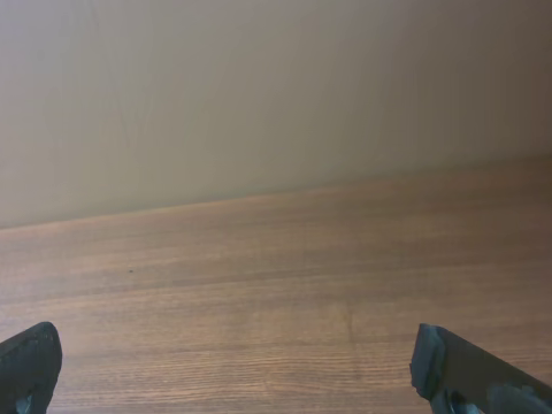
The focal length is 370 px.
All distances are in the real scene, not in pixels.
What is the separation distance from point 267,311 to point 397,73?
394mm

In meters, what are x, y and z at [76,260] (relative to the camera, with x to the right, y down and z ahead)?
(-0.285, 0.077, 0.508)

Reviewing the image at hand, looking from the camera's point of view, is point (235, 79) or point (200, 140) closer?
point (235, 79)

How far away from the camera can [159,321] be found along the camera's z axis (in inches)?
14.84

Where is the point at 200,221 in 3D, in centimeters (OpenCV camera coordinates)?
(-11.7, 2.2, 56.7)

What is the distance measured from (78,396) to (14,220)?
18.84 inches

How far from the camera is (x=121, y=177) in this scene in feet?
2.006

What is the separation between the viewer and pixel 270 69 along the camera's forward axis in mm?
544

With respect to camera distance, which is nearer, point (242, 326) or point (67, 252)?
point (242, 326)

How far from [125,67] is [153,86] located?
0.156 ft

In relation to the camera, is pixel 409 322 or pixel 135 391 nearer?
pixel 135 391

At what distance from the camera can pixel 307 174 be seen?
0.623m

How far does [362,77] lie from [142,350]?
1.522 feet

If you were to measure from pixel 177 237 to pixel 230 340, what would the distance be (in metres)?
0.228

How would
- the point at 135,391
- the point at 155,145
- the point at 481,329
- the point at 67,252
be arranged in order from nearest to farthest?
the point at 135,391 → the point at 481,329 → the point at 67,252 → the point at 155,145

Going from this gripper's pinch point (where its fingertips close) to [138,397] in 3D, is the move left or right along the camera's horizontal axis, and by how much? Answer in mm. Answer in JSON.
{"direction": "left", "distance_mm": 105}

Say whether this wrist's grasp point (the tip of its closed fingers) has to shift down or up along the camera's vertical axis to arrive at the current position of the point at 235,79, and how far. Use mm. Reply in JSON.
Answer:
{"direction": "up", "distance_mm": 223}

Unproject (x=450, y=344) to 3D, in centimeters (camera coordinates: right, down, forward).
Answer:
(3.8, 3.0, 8.5)

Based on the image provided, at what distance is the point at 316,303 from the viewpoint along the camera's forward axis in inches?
14.84

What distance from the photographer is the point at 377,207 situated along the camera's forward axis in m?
0.538

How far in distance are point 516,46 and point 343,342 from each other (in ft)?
1.604

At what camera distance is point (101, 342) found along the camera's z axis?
1.174ft

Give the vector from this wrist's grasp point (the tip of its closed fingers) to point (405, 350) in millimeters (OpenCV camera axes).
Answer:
(114, 83, 221)

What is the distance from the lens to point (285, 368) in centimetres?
31.0

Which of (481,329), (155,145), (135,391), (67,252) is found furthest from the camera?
(155,145)

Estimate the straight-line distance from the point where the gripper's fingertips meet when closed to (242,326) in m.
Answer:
0.278

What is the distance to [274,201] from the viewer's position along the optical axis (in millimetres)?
597
